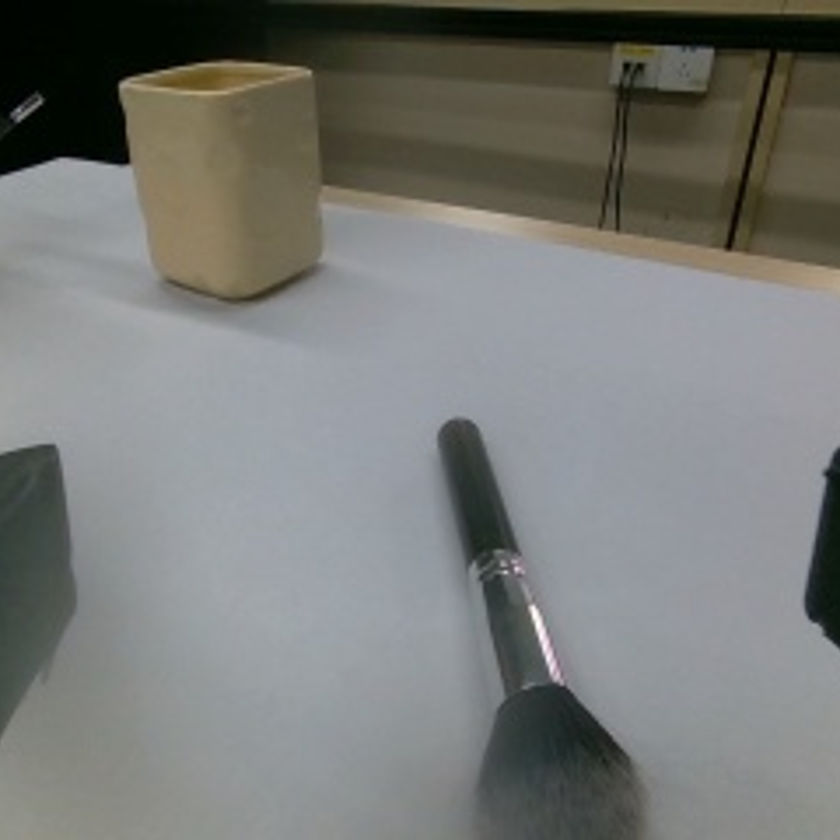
Planning a pinch grasp on the cup: how wide is it? (Unit: centimeters) Number only.
9.6
How far away from the viewer does the silver ferrule sit? (Unit: centimeters) Number only.
18.4
Give the depth of the makeup brush relative to the camera. (Unit: centimeters) Number only.
15.2
